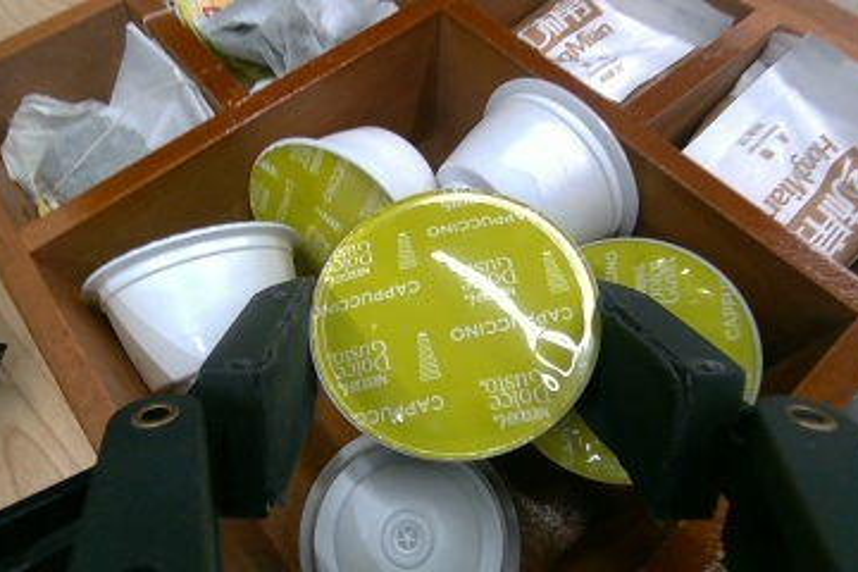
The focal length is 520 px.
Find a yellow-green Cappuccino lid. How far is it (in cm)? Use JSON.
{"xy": [456, 325], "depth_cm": 8.3}
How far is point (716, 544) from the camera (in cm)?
7.1
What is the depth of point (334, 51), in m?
0.14
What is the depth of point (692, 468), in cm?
6.7
